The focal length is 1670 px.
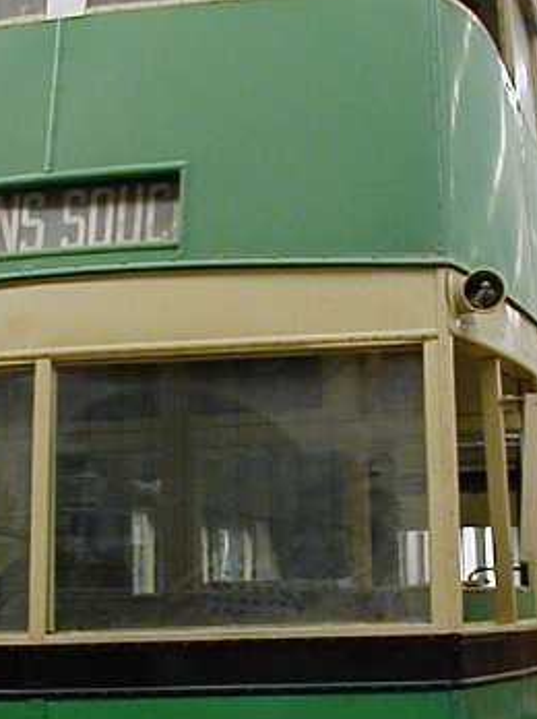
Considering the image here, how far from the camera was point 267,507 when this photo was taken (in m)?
4.24

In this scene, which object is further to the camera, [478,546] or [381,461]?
[478,546]

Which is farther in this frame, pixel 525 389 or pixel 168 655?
pixel 525 389

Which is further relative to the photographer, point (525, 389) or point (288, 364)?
point (525, 389)

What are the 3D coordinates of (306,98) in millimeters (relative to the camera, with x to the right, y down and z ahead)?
(99, -689, 4486)

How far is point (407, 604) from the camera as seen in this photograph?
411cm

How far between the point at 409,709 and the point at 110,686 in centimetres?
74

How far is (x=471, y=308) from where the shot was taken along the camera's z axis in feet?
14.3

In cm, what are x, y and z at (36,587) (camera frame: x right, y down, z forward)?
(-59, 58, 419)

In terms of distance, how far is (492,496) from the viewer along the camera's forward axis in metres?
4.83

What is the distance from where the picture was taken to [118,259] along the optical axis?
4.38 metres

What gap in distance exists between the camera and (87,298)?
172 inches

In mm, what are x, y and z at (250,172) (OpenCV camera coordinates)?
(-48, -490, 4434)

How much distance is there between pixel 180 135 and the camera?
449 centimetres

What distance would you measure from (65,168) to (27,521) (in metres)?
0.97

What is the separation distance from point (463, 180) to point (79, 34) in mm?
1127

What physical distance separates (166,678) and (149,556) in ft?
1.05

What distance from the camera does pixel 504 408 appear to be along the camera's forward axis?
187 inches

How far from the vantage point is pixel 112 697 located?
13.5 feet

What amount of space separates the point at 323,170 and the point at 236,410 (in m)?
0.67

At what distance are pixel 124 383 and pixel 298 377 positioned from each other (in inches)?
17.8
